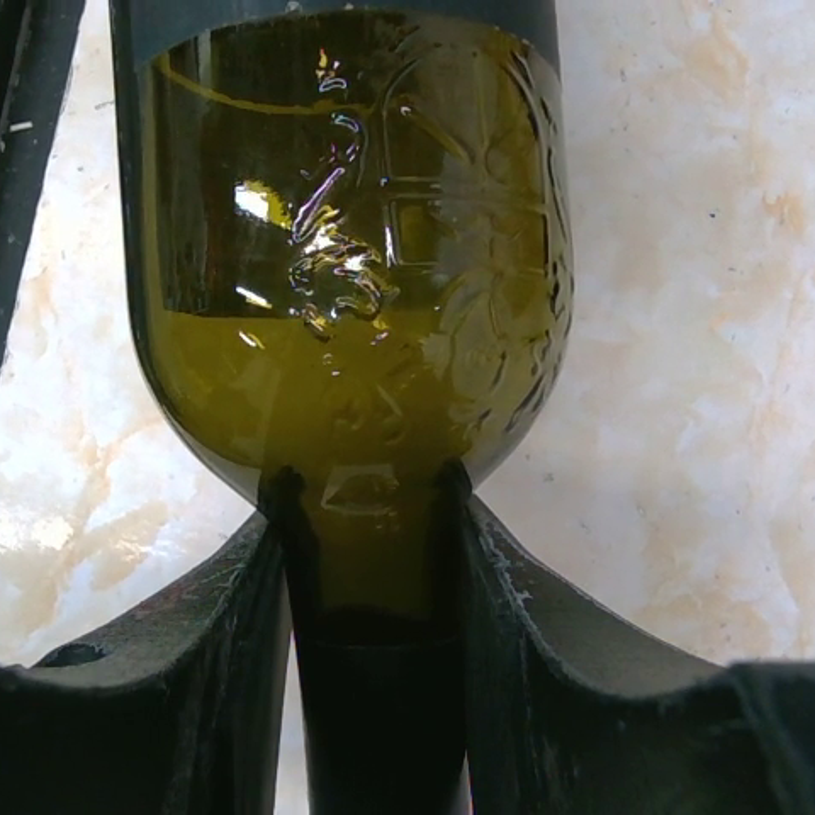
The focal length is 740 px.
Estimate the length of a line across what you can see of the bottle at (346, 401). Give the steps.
Actual size ≈ 6.5 cm
Edges: (167, 412), (549, 390)
Apparent size = √((549 - 167)² + (412 - 390)²) = 383 px
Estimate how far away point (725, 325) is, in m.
0.215
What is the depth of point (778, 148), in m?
0.215
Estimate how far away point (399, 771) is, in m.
0.122
